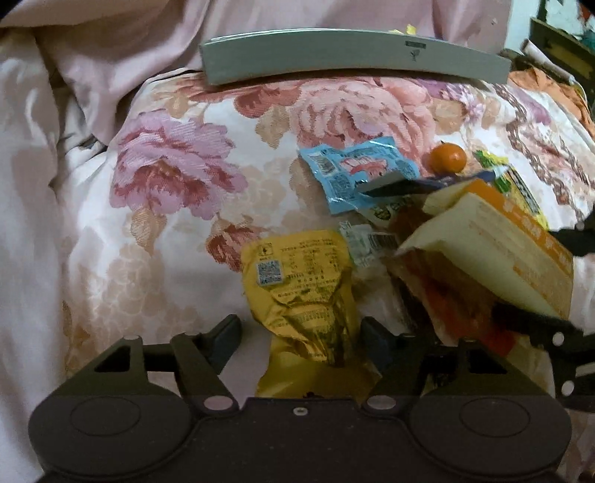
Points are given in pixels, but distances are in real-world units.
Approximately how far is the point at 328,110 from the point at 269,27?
30.9 centimetres

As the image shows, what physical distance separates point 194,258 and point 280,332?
0.08m

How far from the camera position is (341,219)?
0.18 meters

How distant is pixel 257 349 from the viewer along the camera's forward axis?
0.14 m

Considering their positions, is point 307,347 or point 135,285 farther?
point 135,285

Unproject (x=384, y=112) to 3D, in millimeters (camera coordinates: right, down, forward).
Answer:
(74, -127, 213)

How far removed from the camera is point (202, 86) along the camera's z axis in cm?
19.3

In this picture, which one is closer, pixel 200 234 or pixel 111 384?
pixel 111 384

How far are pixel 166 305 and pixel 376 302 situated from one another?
12.6 cm

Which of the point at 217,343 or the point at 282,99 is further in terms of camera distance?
the point at 282,99

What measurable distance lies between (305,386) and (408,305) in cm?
7.5

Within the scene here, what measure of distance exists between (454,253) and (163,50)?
0.38 metres

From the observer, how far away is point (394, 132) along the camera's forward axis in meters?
0.22

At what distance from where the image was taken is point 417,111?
0.22 m

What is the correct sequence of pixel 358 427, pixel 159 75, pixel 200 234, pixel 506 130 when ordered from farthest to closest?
pixel 506 130 → pixel 159 75 → pixel 200 234 → pixel 358 427

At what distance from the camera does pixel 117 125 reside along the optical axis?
220mm

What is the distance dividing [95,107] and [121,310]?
0.20 metres

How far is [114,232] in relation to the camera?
0.588 ft

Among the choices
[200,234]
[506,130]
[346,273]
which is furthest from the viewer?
[506,130]

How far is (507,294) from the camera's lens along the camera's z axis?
0.361 feet

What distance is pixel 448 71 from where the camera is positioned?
0.20 metres

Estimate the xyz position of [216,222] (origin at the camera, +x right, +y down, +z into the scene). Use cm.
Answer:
(-5.8, -2.3, 18.6)

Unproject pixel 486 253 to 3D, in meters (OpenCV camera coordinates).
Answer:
(0.091, -0.001, 0.114)
